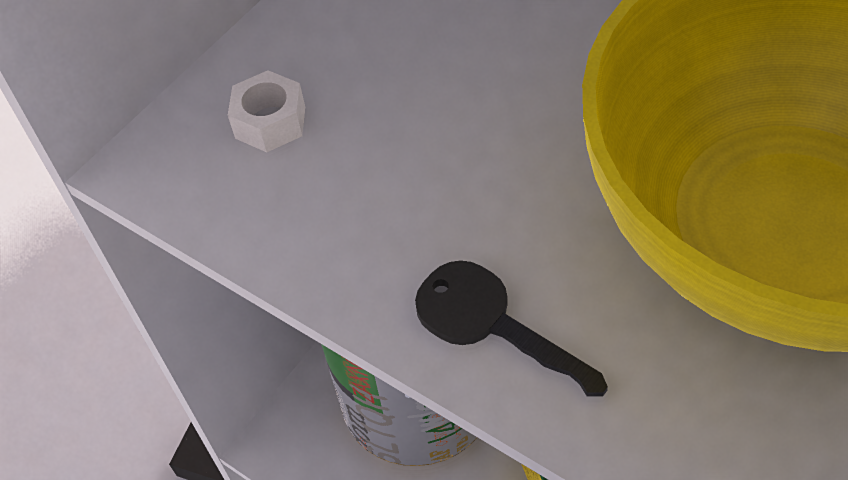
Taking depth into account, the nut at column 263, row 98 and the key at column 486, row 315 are 9.7 cm apart.
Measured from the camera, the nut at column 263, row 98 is 30.4 cm away.
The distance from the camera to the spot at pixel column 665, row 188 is 27.0 cm.
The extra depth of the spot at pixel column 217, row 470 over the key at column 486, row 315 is 37.9 cm.
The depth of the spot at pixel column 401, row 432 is 41.1 cm.
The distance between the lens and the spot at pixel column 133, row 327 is 72.1 cm.
